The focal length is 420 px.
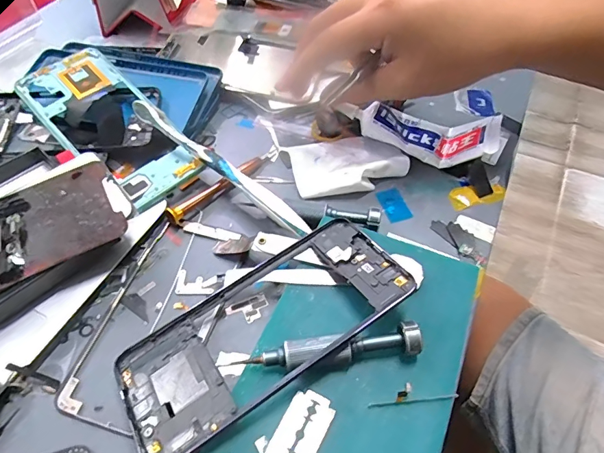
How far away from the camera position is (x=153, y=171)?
315 mm

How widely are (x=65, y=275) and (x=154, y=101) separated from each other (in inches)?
6.73

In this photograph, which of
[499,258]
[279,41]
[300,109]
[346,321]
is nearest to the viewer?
[346,321]

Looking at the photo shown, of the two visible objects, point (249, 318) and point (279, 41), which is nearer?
point (249, 318)

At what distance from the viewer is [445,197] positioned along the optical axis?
0.324 metres

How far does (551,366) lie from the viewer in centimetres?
45.5

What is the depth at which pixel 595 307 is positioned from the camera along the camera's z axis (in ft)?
3.380

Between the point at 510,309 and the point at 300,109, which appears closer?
the point at 300,109

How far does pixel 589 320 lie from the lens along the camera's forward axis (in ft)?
3.393

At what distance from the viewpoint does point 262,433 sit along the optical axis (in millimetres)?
209

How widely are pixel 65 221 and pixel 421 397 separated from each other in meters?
0.236

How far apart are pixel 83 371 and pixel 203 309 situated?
7.6 centimetres

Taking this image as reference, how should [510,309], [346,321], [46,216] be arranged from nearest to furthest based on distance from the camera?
1. [346,321]
2. [46,216]
3. [510,309]

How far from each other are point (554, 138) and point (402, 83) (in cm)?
136.6

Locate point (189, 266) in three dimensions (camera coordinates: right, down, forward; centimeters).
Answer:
(-7.6, 2.7, 28.7)

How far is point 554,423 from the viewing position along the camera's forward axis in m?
0.432

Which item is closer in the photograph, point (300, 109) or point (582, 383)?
point (300, 109)

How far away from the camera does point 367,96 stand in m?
0.306

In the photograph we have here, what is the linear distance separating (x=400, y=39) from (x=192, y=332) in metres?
0.216

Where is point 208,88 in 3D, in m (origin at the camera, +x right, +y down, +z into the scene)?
(-0.085, -0.125, 0.382)

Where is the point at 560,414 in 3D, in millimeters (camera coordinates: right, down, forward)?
(264, 193, 431)

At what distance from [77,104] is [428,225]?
11.40 inches

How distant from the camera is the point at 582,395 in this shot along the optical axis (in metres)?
0.431
